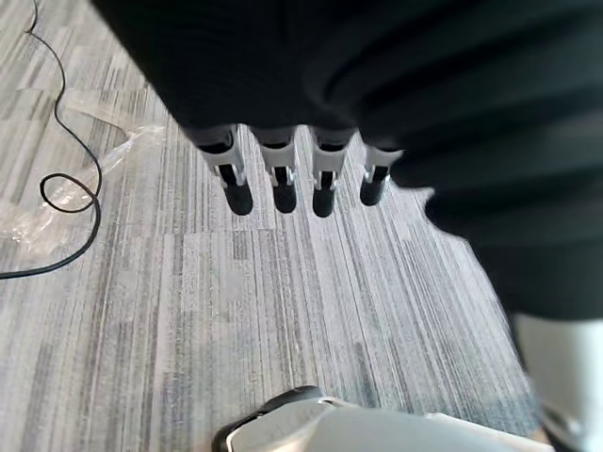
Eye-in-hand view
> Work out how far the point at x=533, y=226 is from the camera's viewpoint.
[A] 2.7 inches [B] 1.9 inches
[A]
> I'd like the distance from the camera to the point at x=73, y=49.
[A] 63.1 inches [B] 123.9 inches [C] 32.1 inches
[C]
> I'd like the distance from the camera to the point at x=122, y=413.
[A] 73.5 inches [B] 17.1 inches [C] 35.5 inches
[B]
> How far off is the point at x=528, y=278 from whoever took this picture?
[A] 1.9 inches [B] 3.2 inches
[B]
> Depth order question: does the point at x=12, y=39 come after the point at x=315, y=318 going away from the camera?
[A] Yes [B] No
[A]
> What's the as-the-crow-flies distance from the point at x=533, y=226 to the point at x=12, y=39?
[A] 101.6 inches [B] 51.9 inches
[B]
